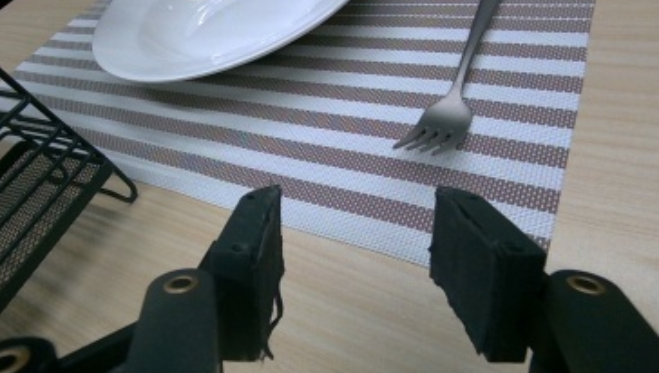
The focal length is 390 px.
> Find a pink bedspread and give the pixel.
No pink bedspread in view, so I can't say.
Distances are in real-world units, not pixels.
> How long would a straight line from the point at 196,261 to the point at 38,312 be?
0.085 meters
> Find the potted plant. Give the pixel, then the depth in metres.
I can't answer that: there isn't a potted plant in the photo.
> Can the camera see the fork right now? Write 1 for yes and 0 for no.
1
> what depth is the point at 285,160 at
0.205 meters
